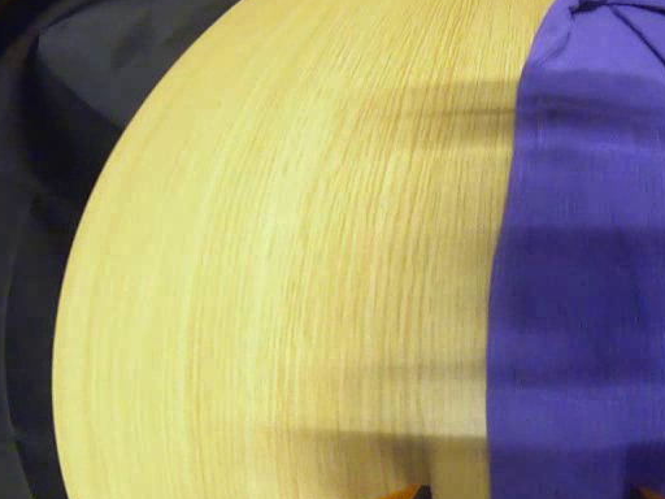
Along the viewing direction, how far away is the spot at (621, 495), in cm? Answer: 9.6 cm
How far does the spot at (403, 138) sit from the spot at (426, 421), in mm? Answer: 146 mm
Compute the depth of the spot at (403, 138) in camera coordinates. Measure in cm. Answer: 19.7 cm
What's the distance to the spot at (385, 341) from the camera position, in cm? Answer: 16.2 cm
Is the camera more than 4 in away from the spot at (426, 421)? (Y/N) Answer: Y
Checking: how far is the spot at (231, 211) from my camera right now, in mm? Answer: 231 mm
